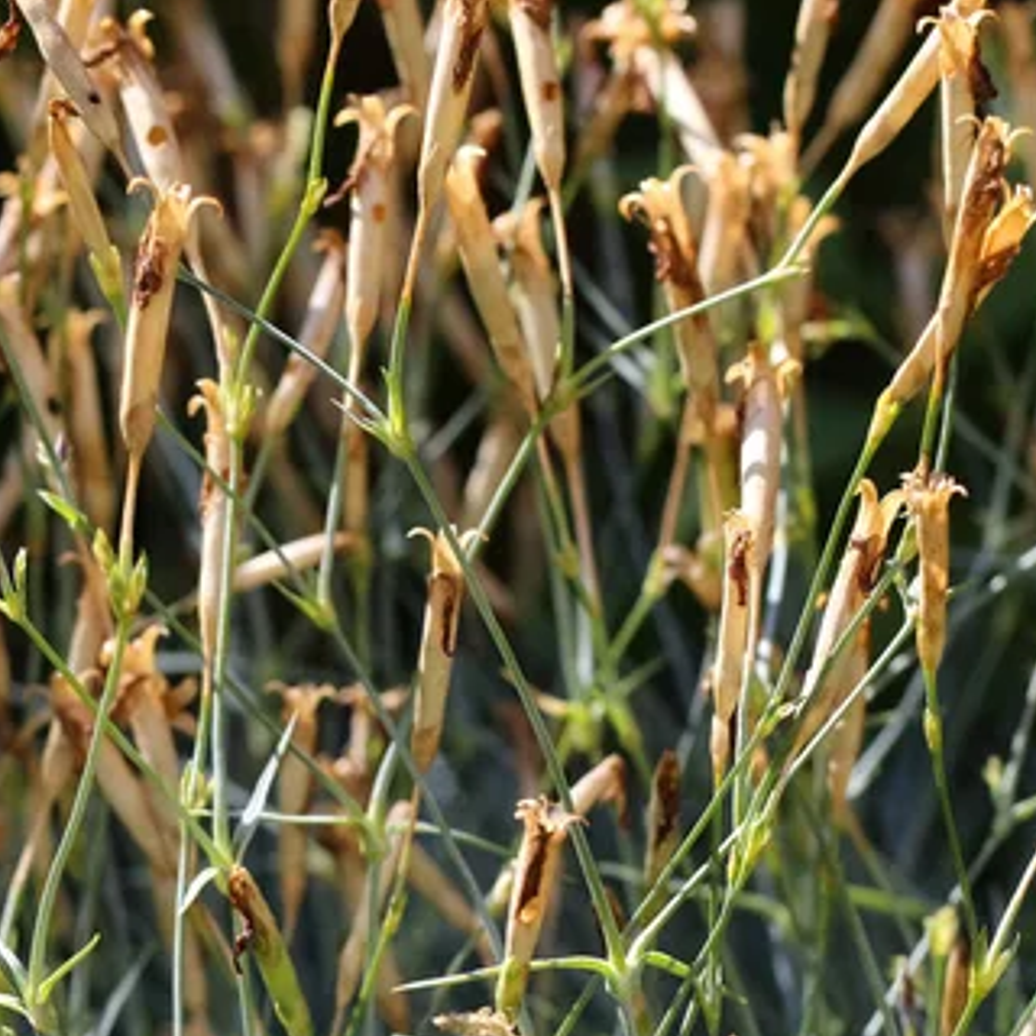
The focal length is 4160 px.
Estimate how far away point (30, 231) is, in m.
0.408
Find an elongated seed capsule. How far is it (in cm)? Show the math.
Location: (150, 328)
Edge pixels: (121, 542), (173, 189)
Size in pixels = sqrt((173 - 121)^2 + (542 - 189)^2) = 357 px
Real size: about 2.9 cm
Distance from the camera = focal length * real size / size in pixels = 4160 * 2.9 / 357 = 33.8 cm
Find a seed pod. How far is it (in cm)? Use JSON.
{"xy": [451, 85], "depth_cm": 34.4}
